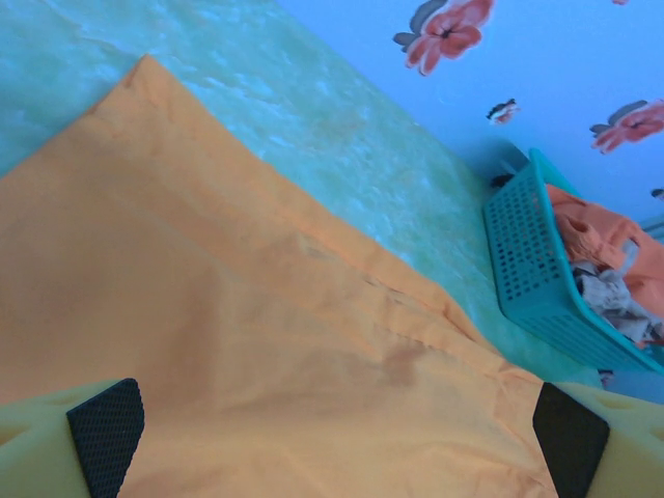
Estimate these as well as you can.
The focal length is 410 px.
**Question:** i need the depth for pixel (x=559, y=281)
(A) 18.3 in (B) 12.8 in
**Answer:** A

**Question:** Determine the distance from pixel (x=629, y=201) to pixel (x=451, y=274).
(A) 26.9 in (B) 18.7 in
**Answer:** B

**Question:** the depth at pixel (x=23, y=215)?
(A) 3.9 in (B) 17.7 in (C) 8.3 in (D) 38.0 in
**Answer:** C

